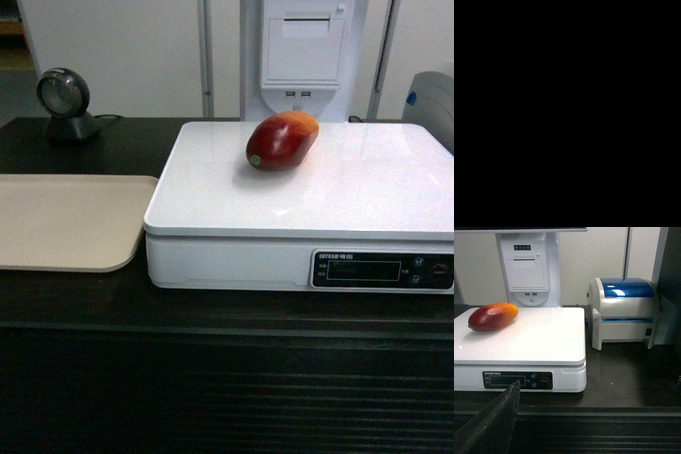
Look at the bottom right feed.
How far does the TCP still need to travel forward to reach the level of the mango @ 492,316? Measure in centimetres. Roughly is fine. 31 centimetres
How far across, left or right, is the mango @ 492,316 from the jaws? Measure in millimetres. left 197 millimetres
